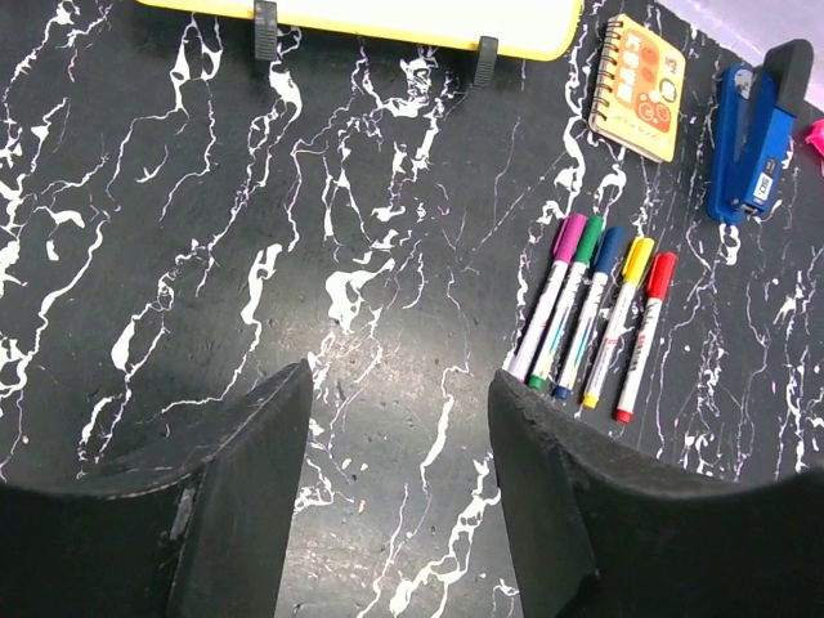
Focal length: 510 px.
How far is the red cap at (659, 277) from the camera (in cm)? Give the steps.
True size ≈ 3.7 cm
Opposite edges: (654, 296), (667, 253)
Size in pixels = sqrt((667 - 654)^2 + (296 - 253)^2) = 45 px
Depth = focal length * true size / size in pixels = 510 * 3.7 / 45 = 41.9 cm
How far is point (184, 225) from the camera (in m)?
0.297
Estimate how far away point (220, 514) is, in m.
0.078
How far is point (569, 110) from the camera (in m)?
0.396
